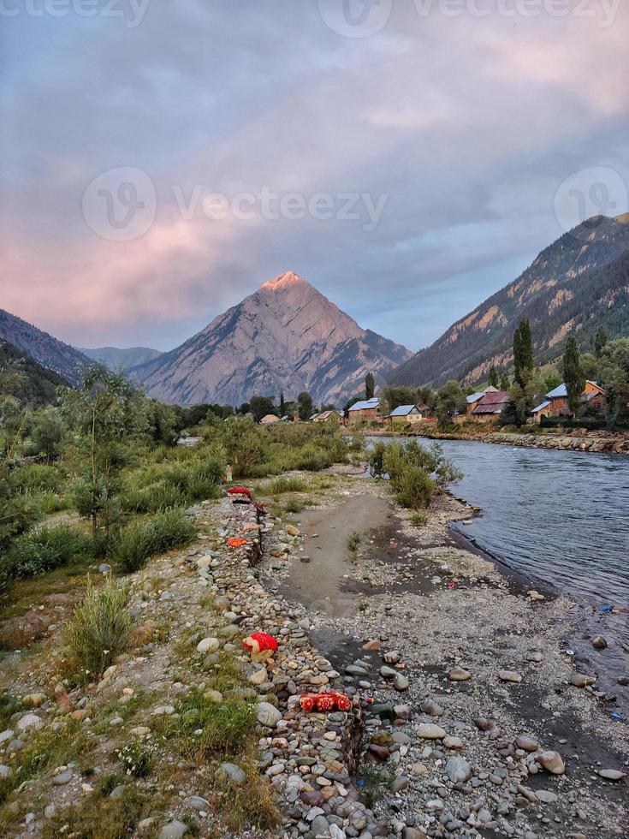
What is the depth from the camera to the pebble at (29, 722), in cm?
543.4
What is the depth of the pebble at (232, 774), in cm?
440.6
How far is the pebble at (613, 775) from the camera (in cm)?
541.8
